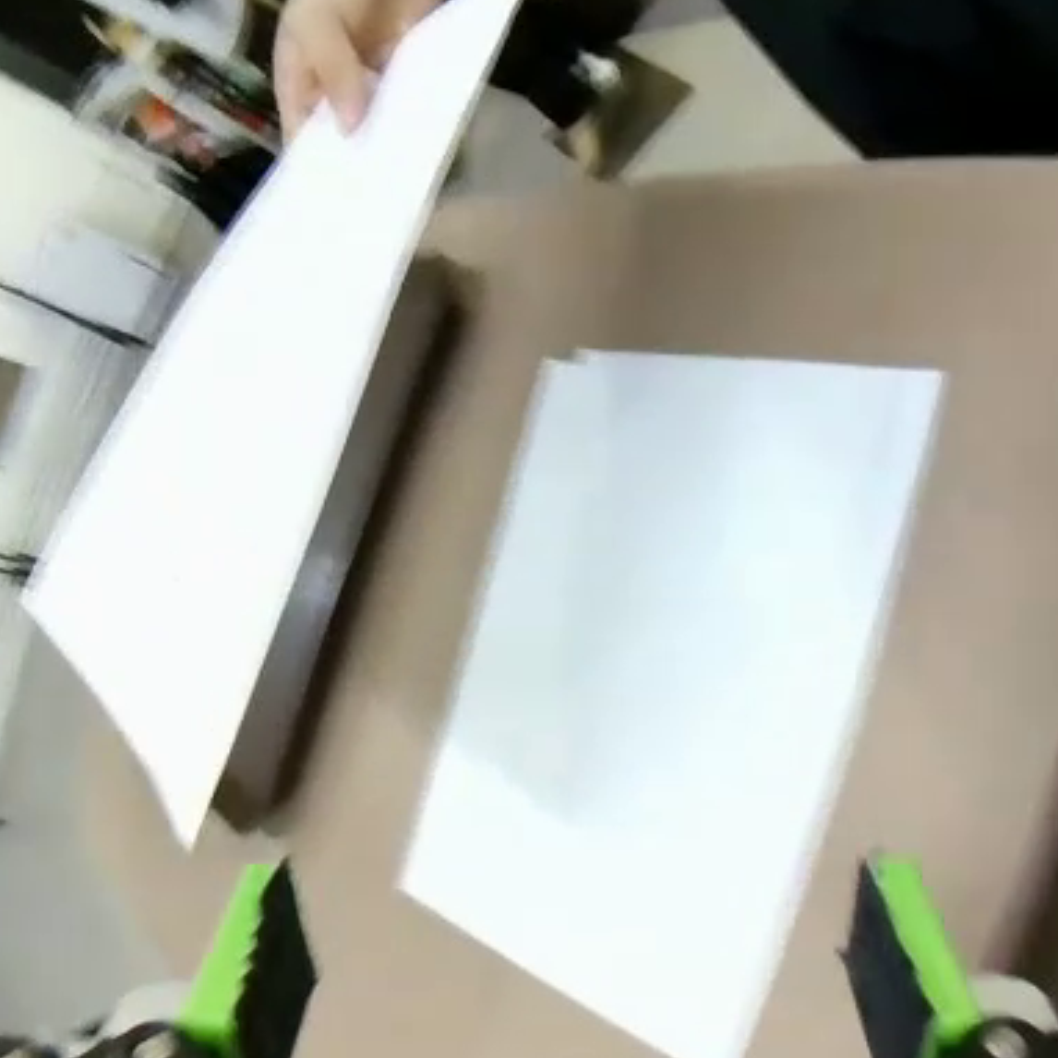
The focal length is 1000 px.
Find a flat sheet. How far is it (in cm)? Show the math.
Location: (679, 682)
Opposite edges: (572, 999), (753, 362)
Size in pixels = √((753 − 572)² + (999 − 362)²) = 662 px
True size ≈ 29.9 cm
Depth = focal length × true size ÷ size in pixels = 1000 × 29.9 ÷ 662 = 45.2 cm
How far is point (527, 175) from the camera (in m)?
2.066
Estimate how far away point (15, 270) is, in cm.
356.1
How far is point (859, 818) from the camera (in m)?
0.353
